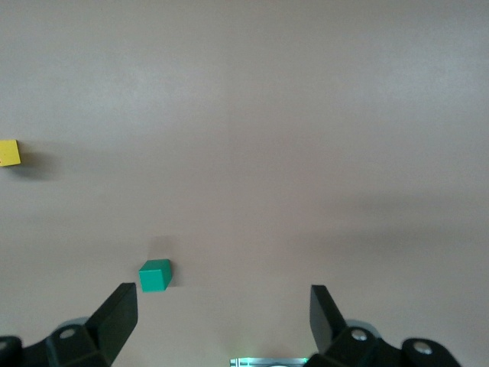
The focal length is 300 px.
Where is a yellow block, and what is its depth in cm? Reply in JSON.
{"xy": [9, 149], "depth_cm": 58.6}
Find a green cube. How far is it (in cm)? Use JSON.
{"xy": [155, 273], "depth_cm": 59.6}
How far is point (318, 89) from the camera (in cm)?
56.2
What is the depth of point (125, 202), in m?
0.619
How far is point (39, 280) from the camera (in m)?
0.661
